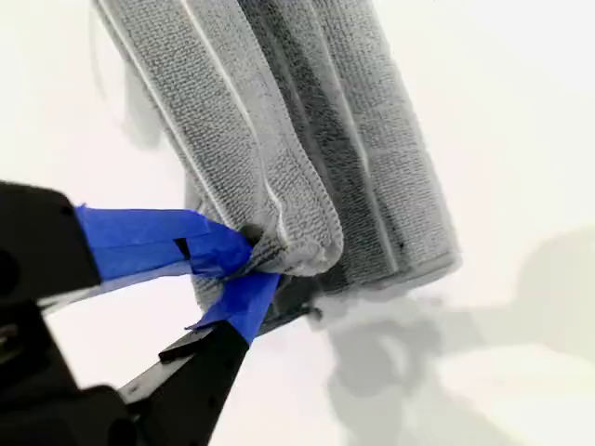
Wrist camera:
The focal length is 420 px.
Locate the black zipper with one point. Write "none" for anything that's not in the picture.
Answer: none
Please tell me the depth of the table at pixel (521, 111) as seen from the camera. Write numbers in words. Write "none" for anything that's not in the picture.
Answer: Fifteen centimetres.
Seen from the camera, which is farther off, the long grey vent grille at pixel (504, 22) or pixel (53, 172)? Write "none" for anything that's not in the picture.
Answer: none
